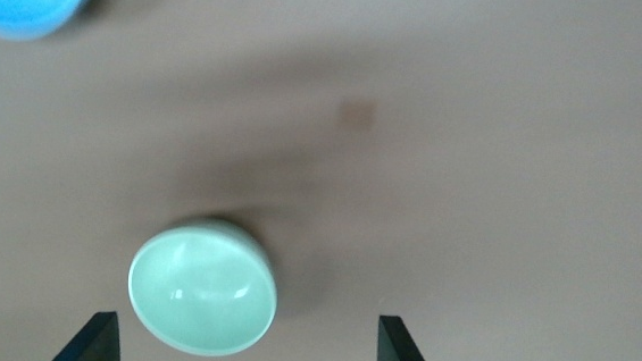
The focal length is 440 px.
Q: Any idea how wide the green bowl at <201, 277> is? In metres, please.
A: 0.117 metres.
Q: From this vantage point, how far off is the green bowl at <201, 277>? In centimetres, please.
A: 41.7 centimetres.
